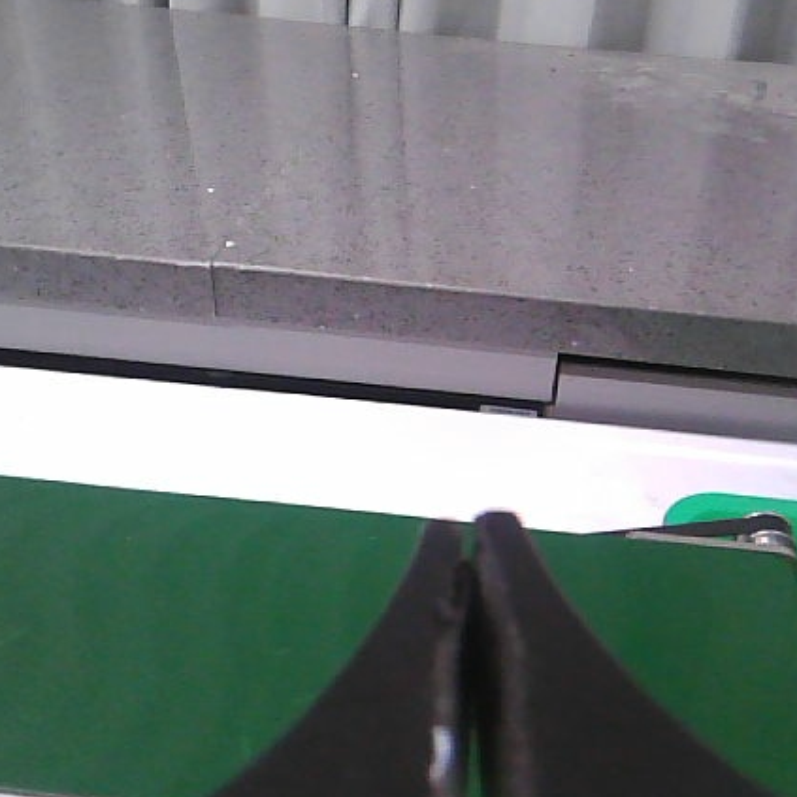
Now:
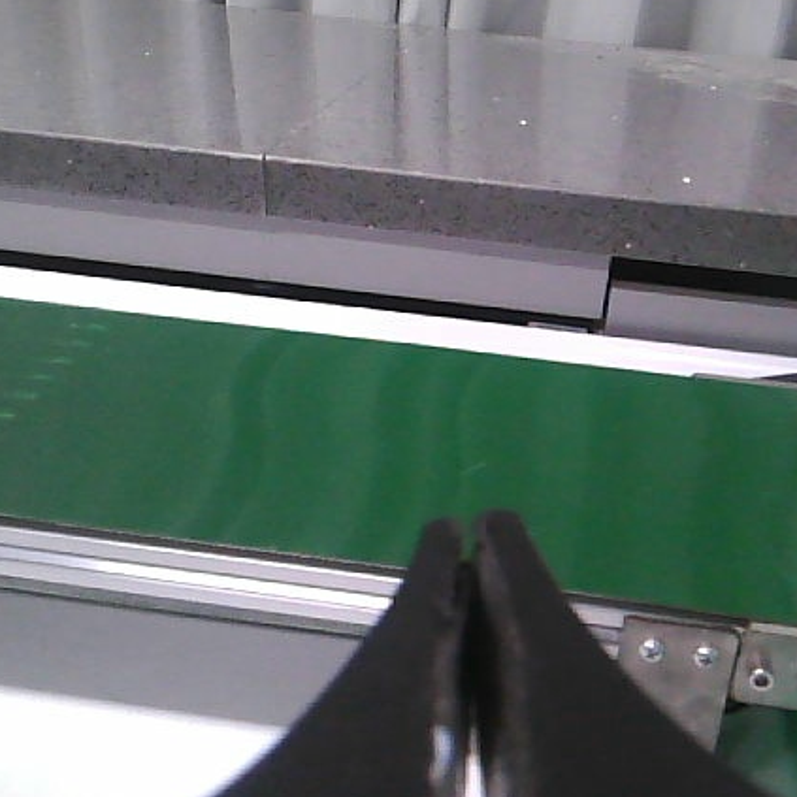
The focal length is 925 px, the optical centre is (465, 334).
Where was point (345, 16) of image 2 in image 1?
[294, 18]
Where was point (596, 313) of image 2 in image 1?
[545, 396]
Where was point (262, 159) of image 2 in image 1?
[210, 266]
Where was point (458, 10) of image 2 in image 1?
[410, 12]
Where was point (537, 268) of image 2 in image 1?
[487, 359]
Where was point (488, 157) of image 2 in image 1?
[437, 245]
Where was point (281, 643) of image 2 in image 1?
out of view
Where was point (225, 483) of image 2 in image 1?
[180, 724]
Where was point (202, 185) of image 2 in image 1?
[151, 289]
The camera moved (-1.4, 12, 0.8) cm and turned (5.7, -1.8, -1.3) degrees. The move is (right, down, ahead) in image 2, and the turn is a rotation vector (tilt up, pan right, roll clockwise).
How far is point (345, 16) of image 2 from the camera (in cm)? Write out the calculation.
In image 1: (294, 18)
Lens distortion: small
Without the rotation = (294, 18) rotated by (-5.7, 1.8, 1.3) degrees = (334, 116)
Parallax in y = 116 − 16 = 100 px
Pixels from centre = 116 − 334 = -218 px
Depth = (focal length × move down − pixels from centre × move ahead) / parallax = (925 × 12 − (-218) × 0.8) / 100 = (11100 − (-174.4)) / 100 = 11274.4 / 100 = 112.7 cm
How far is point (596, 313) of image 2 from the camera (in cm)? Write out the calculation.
In image 1: (545, 396)
Lens distortion: small
Without the rotation = (545, 396) rotated by (-5.7, 1.8, 1.3) degrees = (573, 492)
Parallax in y = 492 − 313 = 179 px
Pixels from centre = 492 − 334 = 158 px
Depth = (focal length × move down − pixels from centre × move ahead) / parallax = (925 × 12 − 158 × 0.8) / 179 = (11100 − 126.4) / 179 = 10973.6 / 179 = 61.3 cm
